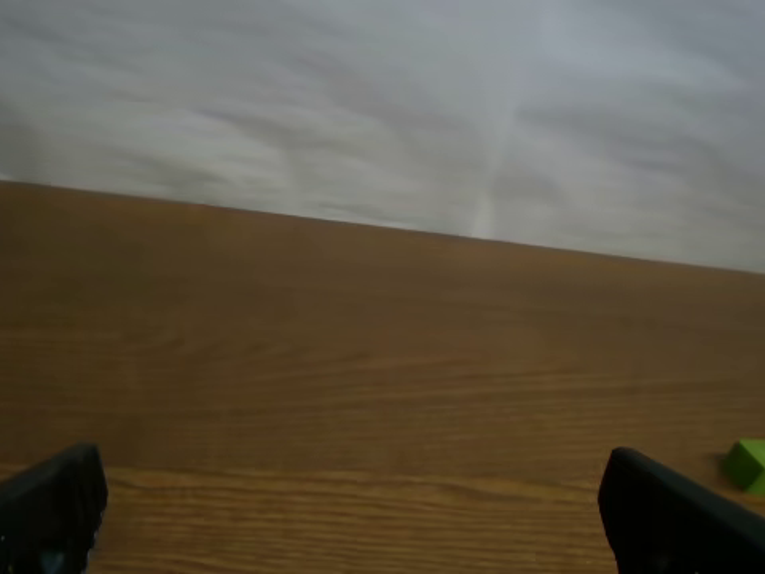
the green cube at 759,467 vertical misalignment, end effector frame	down: 19 cm
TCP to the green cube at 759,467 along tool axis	20 cm
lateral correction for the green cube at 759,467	right
